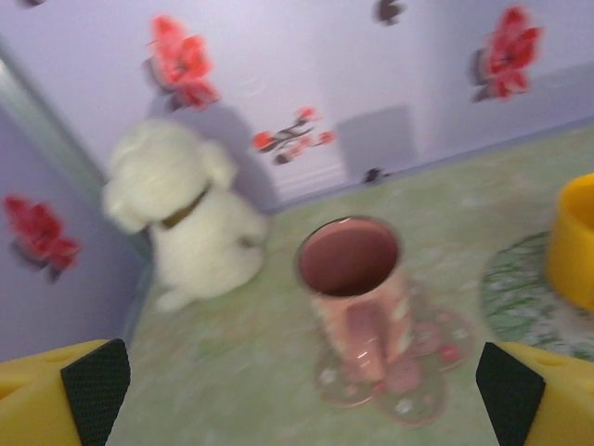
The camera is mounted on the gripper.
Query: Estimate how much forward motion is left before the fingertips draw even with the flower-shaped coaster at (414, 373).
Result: 6.0 inches
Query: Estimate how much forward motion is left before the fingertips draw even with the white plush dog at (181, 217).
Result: 12.0 inches
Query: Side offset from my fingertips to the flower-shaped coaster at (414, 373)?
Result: 4.0 inches right
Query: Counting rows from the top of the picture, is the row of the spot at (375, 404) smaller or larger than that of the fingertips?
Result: larger
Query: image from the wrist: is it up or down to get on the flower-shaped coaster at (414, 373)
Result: down
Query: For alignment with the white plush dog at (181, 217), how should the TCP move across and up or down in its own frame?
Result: 5.6 inches left, then 5.2 inches down
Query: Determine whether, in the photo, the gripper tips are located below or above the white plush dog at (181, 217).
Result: below
